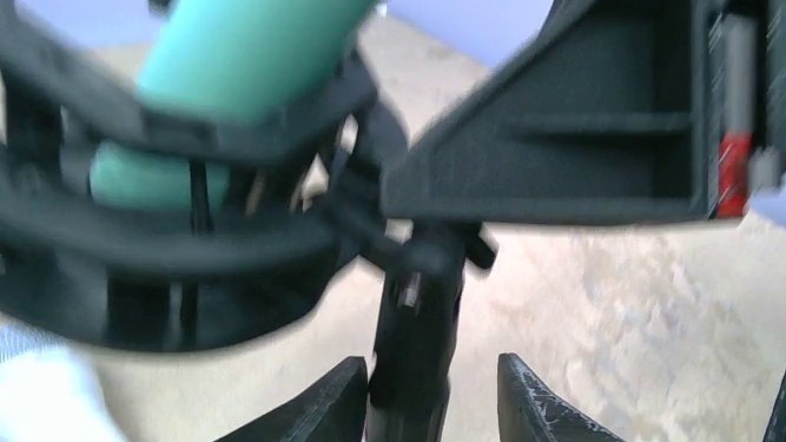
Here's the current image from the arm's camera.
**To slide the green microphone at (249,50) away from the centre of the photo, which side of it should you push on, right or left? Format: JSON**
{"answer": "right"}

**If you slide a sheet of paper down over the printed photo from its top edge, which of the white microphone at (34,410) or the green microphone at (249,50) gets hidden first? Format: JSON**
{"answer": "the green microphone"}

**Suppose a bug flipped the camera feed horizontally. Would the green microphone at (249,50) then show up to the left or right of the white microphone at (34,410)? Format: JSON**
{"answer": "left"}

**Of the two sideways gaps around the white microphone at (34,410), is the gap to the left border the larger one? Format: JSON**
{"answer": "no"}

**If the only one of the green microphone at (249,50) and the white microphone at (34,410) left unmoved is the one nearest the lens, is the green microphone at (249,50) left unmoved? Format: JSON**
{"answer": "yes"}

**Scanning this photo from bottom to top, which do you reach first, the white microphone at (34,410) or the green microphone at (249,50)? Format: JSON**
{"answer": "the white microphone"}

